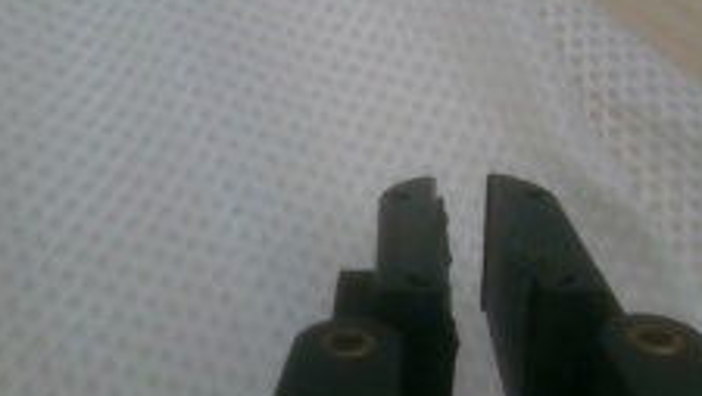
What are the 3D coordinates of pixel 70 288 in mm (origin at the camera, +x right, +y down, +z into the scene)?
(-47, 15, 117)

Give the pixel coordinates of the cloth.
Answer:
(126,48)

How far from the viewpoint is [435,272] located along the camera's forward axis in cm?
7.8

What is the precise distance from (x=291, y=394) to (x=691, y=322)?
0.09m

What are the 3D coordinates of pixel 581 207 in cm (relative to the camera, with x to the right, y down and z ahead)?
(4.0, 0.2, 11.6)

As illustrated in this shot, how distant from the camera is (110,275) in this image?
0.387 ft

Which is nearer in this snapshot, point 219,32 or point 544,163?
point 544,163

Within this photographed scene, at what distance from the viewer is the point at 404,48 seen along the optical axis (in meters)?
0.14

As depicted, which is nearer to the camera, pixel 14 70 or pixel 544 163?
pixel 544 163

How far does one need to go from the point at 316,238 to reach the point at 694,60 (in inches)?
3.33

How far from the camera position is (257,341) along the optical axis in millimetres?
110

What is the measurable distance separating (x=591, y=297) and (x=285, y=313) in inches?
2.19

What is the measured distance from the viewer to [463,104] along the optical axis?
127 mm

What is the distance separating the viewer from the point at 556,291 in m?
0.07

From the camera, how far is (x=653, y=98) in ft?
0.43

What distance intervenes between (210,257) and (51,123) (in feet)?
0.15

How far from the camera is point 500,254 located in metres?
0.09

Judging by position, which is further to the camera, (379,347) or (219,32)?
(219,32)
